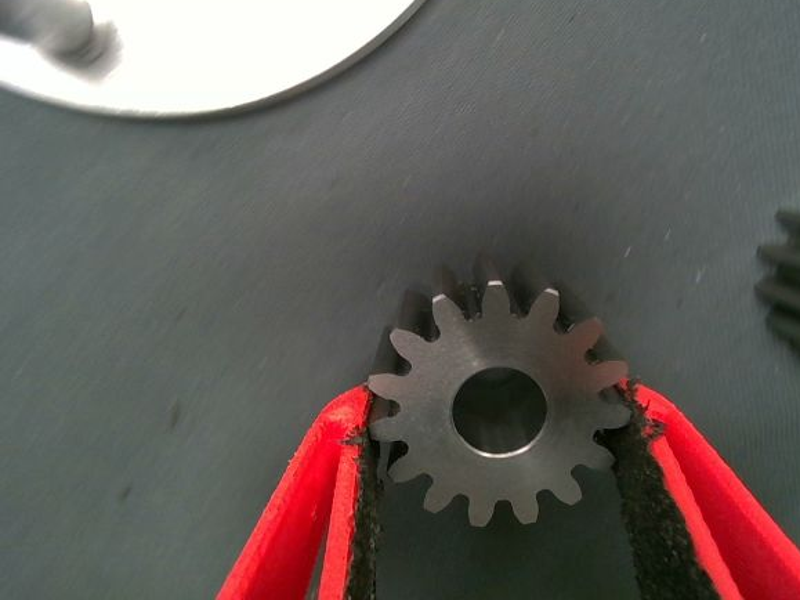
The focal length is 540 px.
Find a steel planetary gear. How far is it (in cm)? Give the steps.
Position in the image: (502, 396)
Edges: (406, 326), (575, 466)
Size in the image = sqrt((575 - 406)^2 + (466 - 326)^2) = 219 px
Actual size: about 3.6 cm
Distance from the camera = focal length * actual size / size in the image = 540 * 3.6 / 219 = 8.9 cm
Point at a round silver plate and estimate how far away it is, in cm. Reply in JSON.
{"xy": [225, 22], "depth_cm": 9.6}
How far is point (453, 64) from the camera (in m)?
0.10
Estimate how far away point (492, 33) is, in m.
0.10
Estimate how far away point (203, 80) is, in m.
0.10
